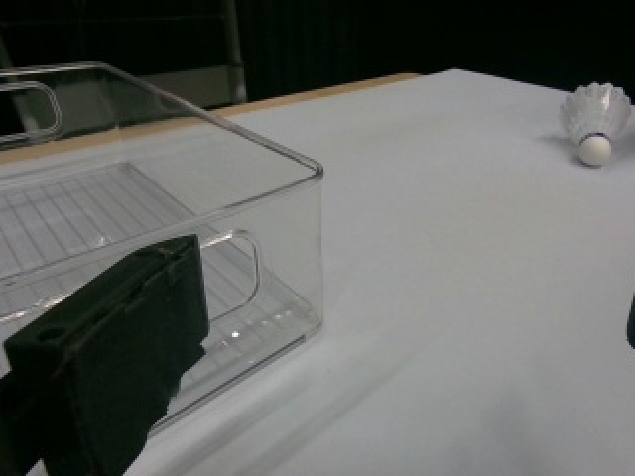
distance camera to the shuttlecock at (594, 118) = 392 mm.
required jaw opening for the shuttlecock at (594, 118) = 57 mm.
